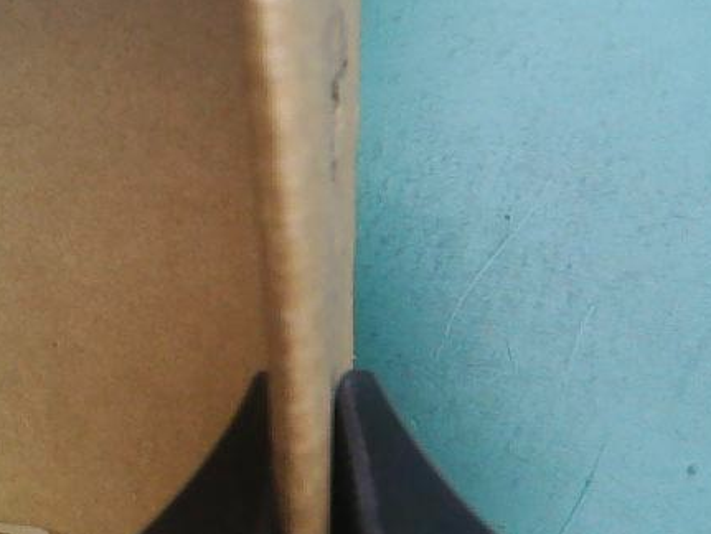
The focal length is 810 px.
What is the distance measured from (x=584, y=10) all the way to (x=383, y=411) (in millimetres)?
299

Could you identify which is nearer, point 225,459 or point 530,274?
point 225,459

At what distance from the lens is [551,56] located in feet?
1.169

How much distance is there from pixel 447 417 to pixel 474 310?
0.145 feet

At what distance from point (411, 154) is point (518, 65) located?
0.201 feet

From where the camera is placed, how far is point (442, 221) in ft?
1.140

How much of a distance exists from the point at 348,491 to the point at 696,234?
28.3 centimetres

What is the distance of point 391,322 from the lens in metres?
0.342

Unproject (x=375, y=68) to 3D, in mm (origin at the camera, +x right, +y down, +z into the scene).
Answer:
(9, -90, 364)

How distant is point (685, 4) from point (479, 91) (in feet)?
0.308

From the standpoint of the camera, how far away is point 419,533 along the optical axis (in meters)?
0.080

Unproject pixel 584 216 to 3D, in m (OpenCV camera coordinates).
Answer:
(0.094, -0.021, 0.342)

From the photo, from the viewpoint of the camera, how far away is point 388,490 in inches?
3.49

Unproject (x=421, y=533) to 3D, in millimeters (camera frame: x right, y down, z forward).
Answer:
(6, 25, 80)

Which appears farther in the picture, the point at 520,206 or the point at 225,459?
the point at 520,206

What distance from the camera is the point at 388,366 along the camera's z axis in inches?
13.32

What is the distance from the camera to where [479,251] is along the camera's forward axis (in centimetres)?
34.3

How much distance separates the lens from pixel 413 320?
34.1 cm

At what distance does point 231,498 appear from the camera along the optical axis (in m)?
0.085

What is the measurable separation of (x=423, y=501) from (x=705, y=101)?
0.308m
